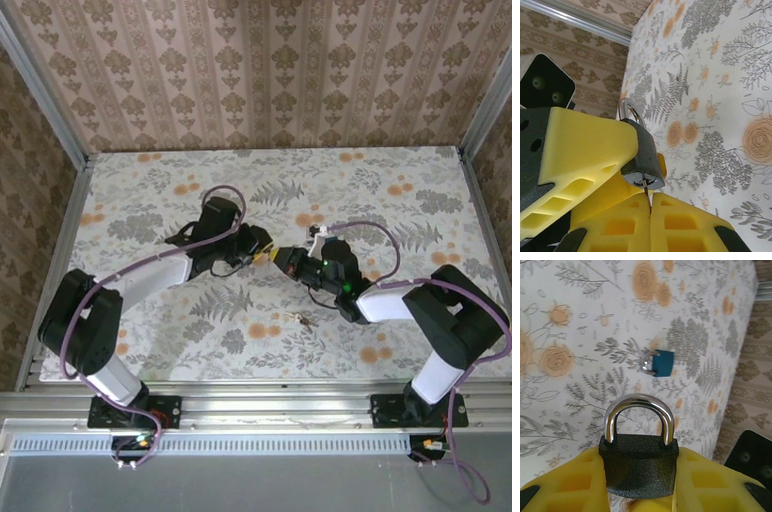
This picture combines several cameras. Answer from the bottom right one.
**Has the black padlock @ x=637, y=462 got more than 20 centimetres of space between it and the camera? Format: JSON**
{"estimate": false}

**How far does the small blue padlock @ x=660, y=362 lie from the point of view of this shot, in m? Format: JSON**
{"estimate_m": 0.279}

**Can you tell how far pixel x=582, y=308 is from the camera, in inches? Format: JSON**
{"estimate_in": 7.2}

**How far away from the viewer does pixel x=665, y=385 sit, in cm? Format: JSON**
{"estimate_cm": 32.5}

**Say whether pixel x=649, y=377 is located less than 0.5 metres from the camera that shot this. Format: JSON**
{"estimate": true}

